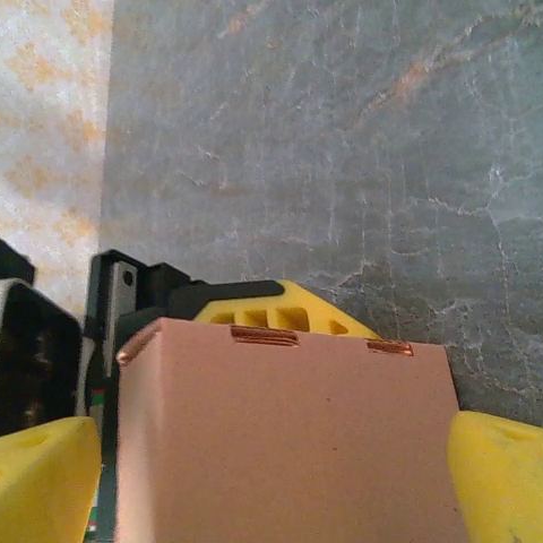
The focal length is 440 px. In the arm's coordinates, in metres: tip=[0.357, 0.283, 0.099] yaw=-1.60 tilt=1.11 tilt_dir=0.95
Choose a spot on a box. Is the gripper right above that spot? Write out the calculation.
Box: at (289, 442)
Spot straight below the gripper: (498, 391)
Gap right in the picture ≈ -0.007 m
Gap up in the picture ≈ -0.004 m
Picture right, in the arm's axes = (cos(yaw), sin(yaw)) = (cos(-1.60), sin(-1.60)) = (-0.029, -1.000)
Picture up, in the arm's axes = (-sin(yaw), cos(yaw)) = (1.000, -0.029)
Move = gap right × picture right + gap up × picture up = -0.007 × (-0.029, -1.000) + (-0.004) × (1.000, -0.029) = (-0.004, 0.007) m
Goal = tip + move = (0.357, 0.283) + (-0.004, 0.007) = (0.353, 0.290) m
Length of the move = √((-0.004)² + 0.007²) = 0.008 m
Lined up (within 0.02 m)? 0.008 < 0.02, so yes
